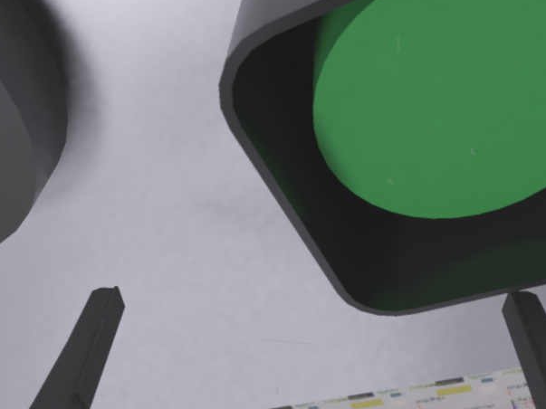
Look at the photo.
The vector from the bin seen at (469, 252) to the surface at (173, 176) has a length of 95 mm.
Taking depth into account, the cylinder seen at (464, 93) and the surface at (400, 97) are 12 mm apart.
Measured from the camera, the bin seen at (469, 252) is 120 mm away.
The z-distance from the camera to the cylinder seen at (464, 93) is 97 mm.
